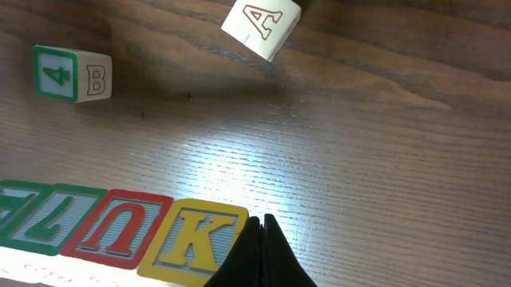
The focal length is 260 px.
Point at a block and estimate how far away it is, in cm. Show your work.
Location: (72, 71)
Endpoints: (69, 101), (74, 49)
Size in the image = √((74 − 69)² + (101 − 49)²) = 52 px
Actual size ≈ 3.1 cm
Distance from the camera = focal length × actual size / size in the image = 260 × 3.1 / 52 = 15.5 cm
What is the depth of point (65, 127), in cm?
19.7
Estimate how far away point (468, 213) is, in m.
0.166
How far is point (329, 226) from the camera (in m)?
0.184
